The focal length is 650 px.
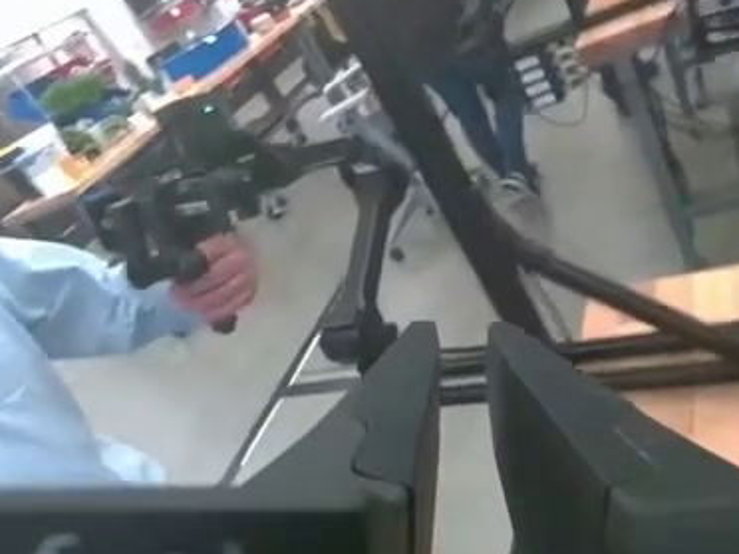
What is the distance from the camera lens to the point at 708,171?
6.873 feet

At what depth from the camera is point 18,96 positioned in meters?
4.330

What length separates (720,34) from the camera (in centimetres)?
36.5

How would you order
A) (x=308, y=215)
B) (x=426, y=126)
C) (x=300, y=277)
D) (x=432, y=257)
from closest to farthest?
(x=426, y=126)
(x=432, y=257)
(x=300, y=277)
(x=308, y=215)

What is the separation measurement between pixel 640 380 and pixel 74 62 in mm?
4766

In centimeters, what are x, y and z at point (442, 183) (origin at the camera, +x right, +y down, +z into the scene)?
(7.1, -9.0, 61.6)

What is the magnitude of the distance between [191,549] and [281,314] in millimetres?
3522

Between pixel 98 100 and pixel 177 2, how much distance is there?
3.007 feet

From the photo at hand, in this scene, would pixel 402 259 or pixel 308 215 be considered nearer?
pixel 402 259

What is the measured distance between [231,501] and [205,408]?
127.12 inches

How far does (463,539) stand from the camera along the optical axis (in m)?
0.691

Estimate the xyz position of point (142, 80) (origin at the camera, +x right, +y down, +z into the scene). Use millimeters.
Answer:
(-1583, -1381, 4561)

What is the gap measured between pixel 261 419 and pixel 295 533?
2843mm

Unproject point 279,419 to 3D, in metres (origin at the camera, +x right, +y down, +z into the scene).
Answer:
(-0.366, 0.587, 2.717)

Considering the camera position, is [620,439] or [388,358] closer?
[620,439]

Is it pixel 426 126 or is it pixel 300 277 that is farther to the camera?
pixel 300 277

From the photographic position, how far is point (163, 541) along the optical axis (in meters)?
0.037

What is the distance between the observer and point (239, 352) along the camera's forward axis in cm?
342.5

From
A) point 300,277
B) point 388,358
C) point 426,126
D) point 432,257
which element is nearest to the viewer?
point 388,358

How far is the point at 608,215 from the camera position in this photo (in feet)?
7.900

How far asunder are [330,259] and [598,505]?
372.4cm

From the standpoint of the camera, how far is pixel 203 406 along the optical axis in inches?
123.94

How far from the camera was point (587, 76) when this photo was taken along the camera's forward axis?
6.274 ft
